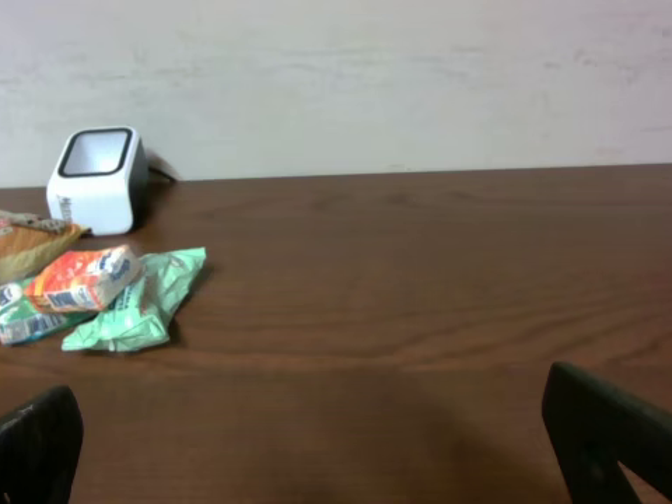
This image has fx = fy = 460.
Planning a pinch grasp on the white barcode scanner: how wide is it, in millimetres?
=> 103
